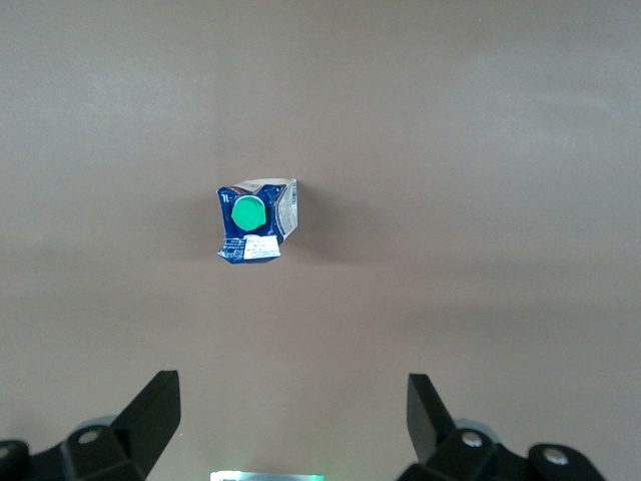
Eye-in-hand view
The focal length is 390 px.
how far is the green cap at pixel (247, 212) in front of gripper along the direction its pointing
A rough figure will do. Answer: 9 inches
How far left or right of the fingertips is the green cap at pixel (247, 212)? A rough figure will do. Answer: left: 2 inches
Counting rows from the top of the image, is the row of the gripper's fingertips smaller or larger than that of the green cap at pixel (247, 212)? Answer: larger
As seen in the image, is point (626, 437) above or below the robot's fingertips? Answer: below
